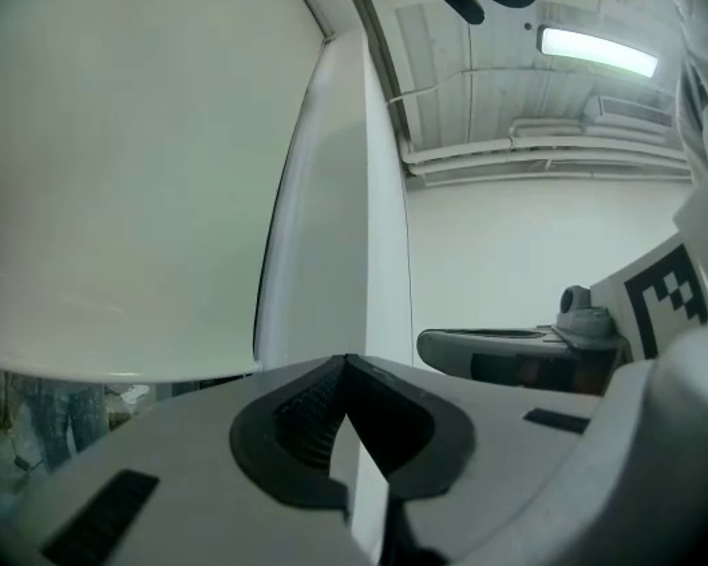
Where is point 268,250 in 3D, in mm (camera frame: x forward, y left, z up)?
(397, 180, 66)

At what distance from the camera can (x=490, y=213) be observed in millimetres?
1599

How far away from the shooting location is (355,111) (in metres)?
0.406

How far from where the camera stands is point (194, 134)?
0.201 meters

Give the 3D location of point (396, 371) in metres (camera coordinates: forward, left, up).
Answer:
(0.092, -0.020, -0.042)

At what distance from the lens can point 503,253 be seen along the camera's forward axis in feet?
4.927

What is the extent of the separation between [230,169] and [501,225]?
79.13 inches

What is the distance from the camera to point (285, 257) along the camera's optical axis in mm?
383

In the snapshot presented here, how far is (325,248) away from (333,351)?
176 mm

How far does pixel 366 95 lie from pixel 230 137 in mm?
387

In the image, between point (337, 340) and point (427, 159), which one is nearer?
point (337, 340)

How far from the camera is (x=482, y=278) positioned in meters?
1.522

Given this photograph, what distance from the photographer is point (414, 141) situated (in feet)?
4.786

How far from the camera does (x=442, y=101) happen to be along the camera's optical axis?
1.209 metres

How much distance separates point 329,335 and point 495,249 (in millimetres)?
1778

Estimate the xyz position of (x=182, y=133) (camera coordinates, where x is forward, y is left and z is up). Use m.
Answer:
(0.183, 0.244, 0.210)

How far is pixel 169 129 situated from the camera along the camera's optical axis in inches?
6.39

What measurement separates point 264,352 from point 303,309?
11.9 cm

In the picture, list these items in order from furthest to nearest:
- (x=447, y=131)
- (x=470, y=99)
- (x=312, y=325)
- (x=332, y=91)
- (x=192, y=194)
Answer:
1. (x=447, y=131)
2. (x=470, y=99)
3. (x=332, y=91)
4. (x=312, y=325)
5. (x=192, y=194)

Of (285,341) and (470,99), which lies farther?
(470,99)

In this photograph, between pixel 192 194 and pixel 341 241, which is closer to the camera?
pixel 192 194

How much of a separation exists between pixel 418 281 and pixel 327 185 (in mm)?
1433

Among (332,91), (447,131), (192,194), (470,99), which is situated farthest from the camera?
(447,131)
